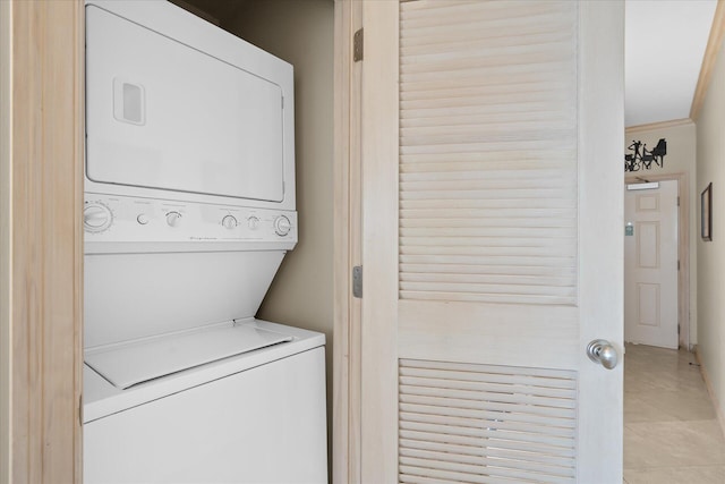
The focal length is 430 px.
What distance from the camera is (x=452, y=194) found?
1235 millimetres

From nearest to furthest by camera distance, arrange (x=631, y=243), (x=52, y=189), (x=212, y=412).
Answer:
(x=52, y=189) < (x=212, y=412) < (x=631, y=243)

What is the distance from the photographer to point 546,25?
1.17m

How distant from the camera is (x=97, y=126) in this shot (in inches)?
40.9

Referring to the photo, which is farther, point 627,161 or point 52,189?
point 627,161

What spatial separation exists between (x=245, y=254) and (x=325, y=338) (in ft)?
1.42

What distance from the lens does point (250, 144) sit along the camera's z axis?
1447 mm

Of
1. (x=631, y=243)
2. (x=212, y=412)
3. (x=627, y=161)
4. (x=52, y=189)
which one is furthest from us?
(x=631, y=243)

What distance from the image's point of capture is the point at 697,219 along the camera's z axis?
4.87 meters

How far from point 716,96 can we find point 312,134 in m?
3.59

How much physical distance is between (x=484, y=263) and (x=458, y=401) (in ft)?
1.33

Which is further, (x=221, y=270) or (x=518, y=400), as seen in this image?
(x=221, y=270)

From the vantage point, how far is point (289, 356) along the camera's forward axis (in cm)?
138

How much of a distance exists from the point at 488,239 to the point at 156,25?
43.2 inches

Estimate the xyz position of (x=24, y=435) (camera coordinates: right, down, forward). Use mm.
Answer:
(-537, 308, 679)

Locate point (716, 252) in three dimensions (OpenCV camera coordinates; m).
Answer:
(2.89, 0.08, 3.49)

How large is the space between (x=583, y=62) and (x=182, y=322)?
1.42 m

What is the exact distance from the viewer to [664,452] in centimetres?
264

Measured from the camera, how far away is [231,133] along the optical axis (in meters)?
1.38

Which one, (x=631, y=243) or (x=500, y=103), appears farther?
(x=631, y=243)

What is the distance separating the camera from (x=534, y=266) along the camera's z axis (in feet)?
3.87

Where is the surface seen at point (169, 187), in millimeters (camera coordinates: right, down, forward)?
(-543, -153, 1200)

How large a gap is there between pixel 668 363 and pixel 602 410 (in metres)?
4.51
